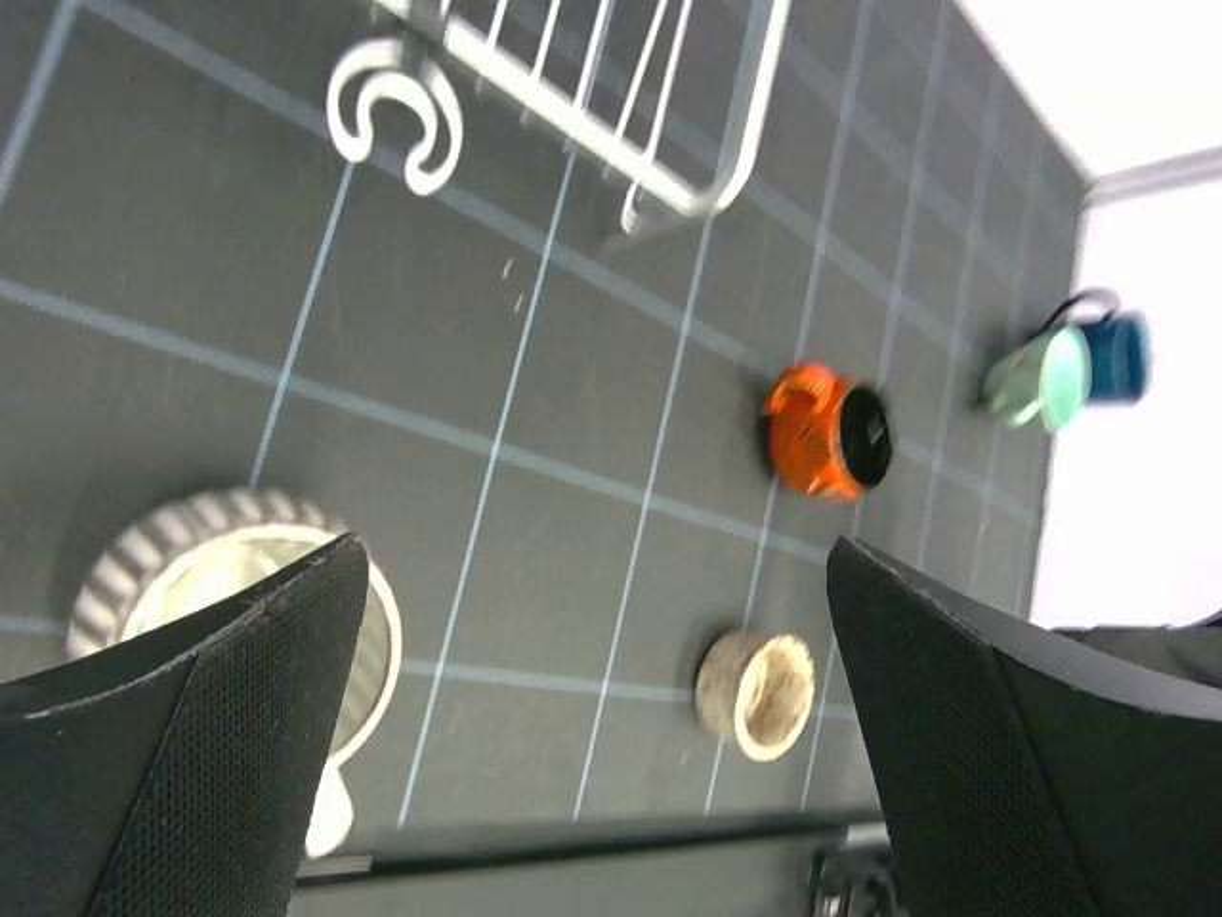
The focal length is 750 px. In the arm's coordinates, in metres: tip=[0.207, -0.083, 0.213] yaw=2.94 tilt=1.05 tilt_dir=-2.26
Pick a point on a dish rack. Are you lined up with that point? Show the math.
Dish rack: pixel (396, 67)
Going straight down, the gripper lands at: (322, 511)
Offset right in the picture ≈ 0.044 m
Offset up in the picture ≈ 0.193 m
Picture right, in the arm's axes = (cos(yaw), sin(yaw)) = (cos(2.94), sin(2.94)) = (-0.980, 0.200)
Picture up, in the arm's axes = (-sin(yaw), cos(yaw)) = (-0.200, -0.980)
Move = offset right · picture right + offset up · picture up = 0.044 · (-0.980, 0.200) + 0.193 · (-0.200, -0.980) = (-0.082, -0.180) m
New position = tip + move = (0.207, -0.083) + (-0.082, -0.180) = (0.125, -0.263) m
Length of the move = √((-0.082)² + (-0.180)²) = 0.198 m
Lined up (within 0.02 m)? 0.198 ≥ 0.02, so no
